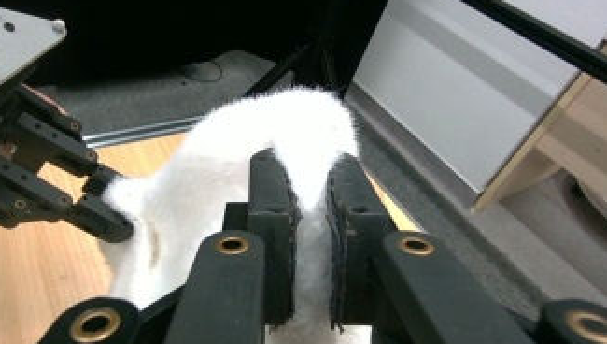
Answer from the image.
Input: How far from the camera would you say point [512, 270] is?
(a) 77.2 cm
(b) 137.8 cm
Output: (b)
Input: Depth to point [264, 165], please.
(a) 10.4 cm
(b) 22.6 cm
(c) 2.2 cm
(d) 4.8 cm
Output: (a)
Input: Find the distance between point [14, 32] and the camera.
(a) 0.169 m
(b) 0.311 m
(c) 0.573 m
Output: (a)
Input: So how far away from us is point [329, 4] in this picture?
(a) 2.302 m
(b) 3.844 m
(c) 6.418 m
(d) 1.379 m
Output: (d)
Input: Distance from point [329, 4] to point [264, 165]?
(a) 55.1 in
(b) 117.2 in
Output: (a)
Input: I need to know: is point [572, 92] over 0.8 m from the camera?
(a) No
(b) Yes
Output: (b)
